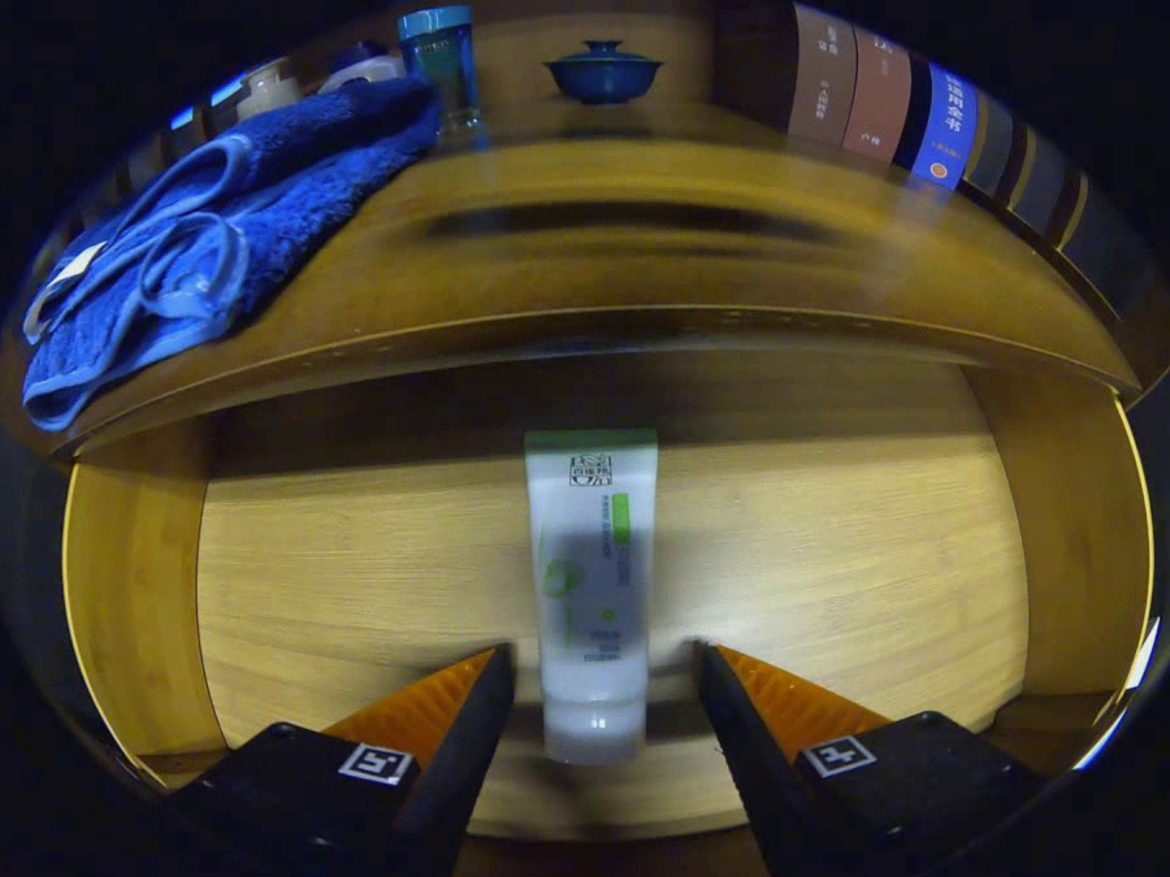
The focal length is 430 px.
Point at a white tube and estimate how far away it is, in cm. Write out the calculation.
Position in the image: (590, 469)
Opposite edges: (537, 599), (647, 596)
Apparent size = √((647 − 537)² + (599 − 596)²) = 110 px
Real size ≈ 4.0 cm
Distance = focal length × real size / apparent size = 430 × 4.0 / 110 = 15.6 cm
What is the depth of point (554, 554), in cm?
15.0
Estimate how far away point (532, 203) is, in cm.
7.4
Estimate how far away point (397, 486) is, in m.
0.179
